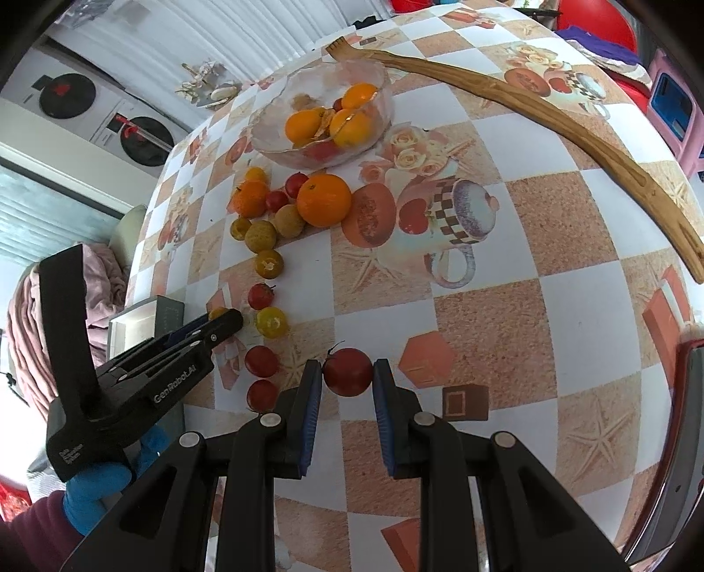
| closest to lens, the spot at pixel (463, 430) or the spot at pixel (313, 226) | The spot at pixel (463, 430) |
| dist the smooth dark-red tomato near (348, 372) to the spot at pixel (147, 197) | 59.8 in |
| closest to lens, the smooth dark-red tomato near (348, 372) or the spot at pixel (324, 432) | The smooth dark-red tomato near (348, 372) |
